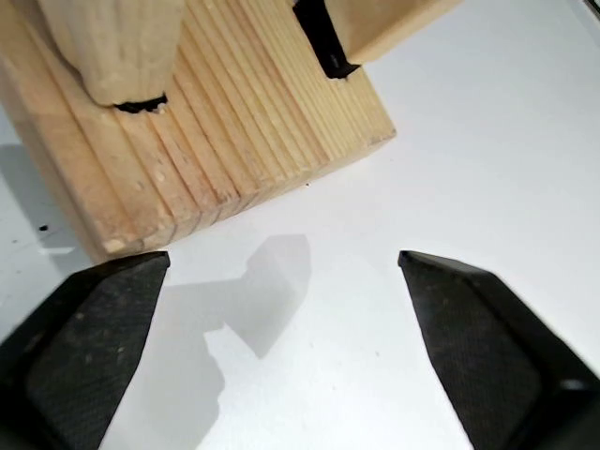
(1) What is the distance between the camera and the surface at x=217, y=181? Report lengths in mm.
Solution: 97
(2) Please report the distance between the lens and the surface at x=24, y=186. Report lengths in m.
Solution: 0.098
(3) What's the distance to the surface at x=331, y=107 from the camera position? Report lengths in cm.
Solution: 13.0
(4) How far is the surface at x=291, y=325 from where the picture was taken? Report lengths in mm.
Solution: 121
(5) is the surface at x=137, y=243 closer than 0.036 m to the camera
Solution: no
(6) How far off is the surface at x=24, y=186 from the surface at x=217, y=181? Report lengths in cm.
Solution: 6.7
